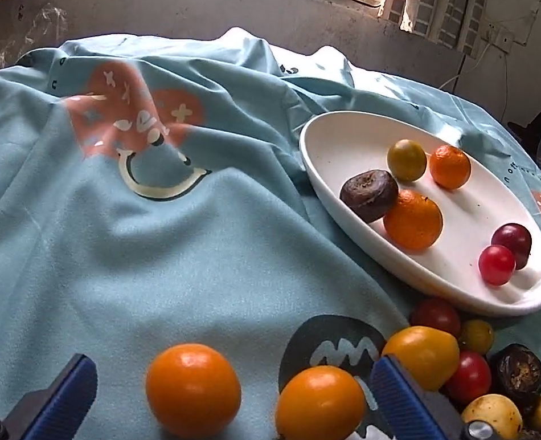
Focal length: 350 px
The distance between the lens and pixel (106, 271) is 17 cm.
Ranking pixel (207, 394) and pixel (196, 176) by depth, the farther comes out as pixel (196, 176).
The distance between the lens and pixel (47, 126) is 22 cm.
